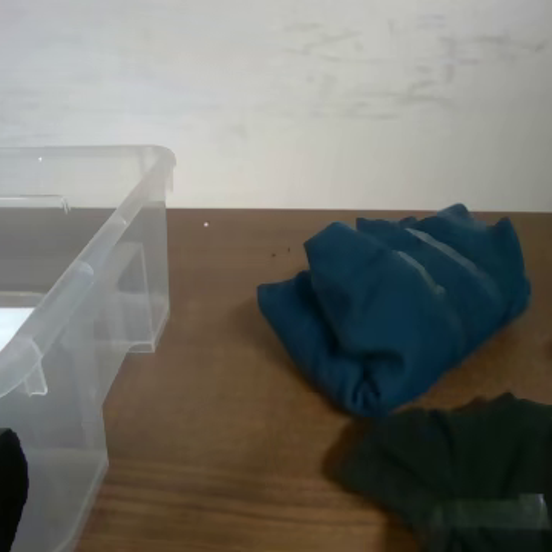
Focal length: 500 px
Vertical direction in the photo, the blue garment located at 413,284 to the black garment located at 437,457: down.
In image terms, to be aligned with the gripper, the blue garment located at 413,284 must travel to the left.
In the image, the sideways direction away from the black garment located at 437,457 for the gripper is left.
